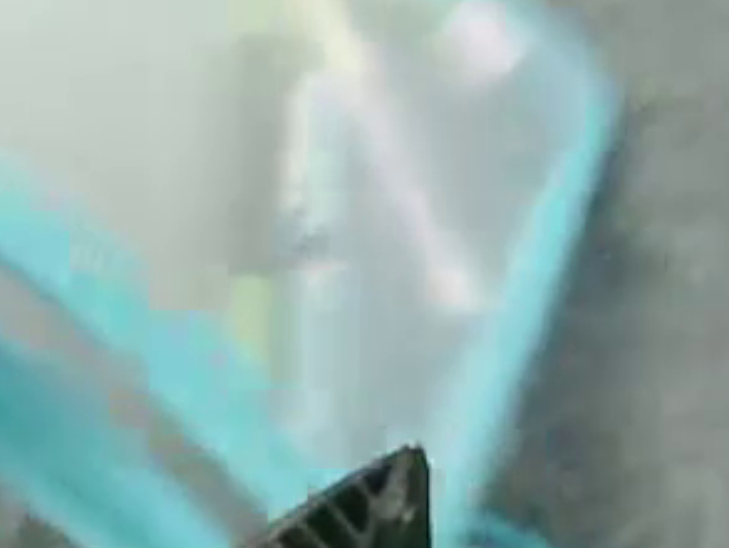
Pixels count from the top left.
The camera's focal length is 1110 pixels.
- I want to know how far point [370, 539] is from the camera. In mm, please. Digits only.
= 115
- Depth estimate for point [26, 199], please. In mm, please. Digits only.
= 159
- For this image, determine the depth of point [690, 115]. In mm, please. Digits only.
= 328
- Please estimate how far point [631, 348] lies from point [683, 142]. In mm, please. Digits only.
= 66
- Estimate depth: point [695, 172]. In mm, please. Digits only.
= 323
